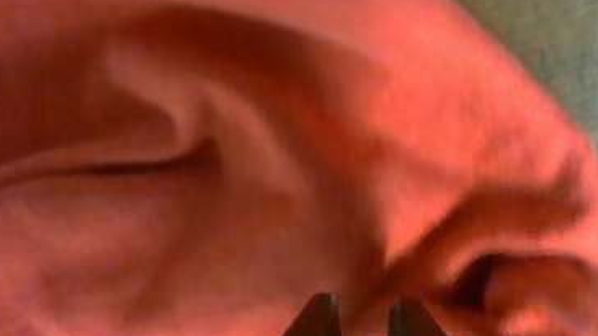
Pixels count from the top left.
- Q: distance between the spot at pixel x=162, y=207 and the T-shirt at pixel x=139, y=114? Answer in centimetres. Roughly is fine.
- about 2 centimetres
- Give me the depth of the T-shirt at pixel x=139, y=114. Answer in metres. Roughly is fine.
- about 0.11 metres
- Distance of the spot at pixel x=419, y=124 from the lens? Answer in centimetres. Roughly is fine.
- about 10 centimetres
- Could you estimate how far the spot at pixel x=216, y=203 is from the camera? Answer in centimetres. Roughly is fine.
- about 11 centimetres
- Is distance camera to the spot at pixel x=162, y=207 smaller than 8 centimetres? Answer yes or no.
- no
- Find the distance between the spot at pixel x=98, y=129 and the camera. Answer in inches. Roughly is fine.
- about 5 inches
